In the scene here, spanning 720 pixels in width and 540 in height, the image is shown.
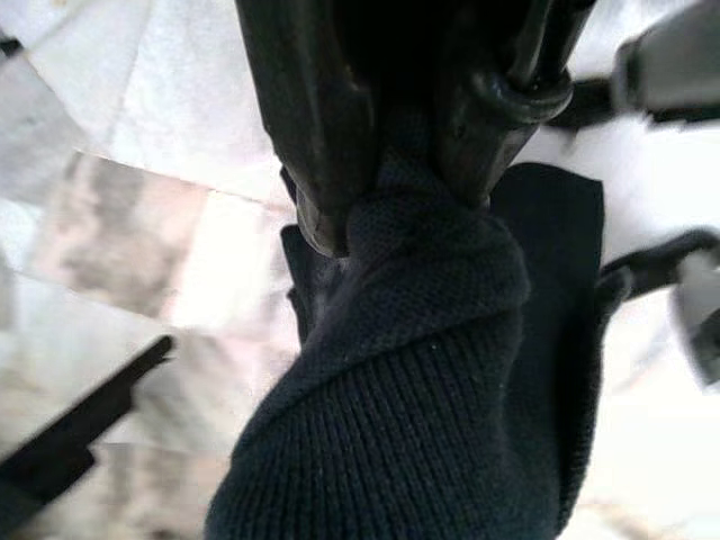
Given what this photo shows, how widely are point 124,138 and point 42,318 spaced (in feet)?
1.232

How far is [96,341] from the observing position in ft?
2.779

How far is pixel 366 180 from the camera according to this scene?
0.065 m

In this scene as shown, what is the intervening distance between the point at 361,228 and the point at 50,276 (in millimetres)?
968

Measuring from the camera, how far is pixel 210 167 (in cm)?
77.2

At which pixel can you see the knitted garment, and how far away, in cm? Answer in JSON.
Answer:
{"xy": [416, 372], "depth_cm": 5.7}

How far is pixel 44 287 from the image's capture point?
842 millimetres

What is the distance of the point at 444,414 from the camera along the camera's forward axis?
5.7 cm

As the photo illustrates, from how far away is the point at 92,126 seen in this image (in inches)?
30.90

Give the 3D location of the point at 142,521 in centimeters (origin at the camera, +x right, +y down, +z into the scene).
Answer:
(-41.5, 49.3, 85.8)

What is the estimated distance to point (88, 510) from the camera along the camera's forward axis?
2.808ft

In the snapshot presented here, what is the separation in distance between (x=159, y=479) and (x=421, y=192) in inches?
38.52

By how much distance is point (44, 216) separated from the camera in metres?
0.825

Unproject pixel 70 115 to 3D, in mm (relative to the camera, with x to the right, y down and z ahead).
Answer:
(-504, -253, 786)

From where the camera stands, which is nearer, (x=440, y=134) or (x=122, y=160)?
(x=440, y=134)

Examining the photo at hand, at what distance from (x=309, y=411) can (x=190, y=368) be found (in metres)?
0.842

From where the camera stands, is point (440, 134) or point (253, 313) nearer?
point (440, 134)
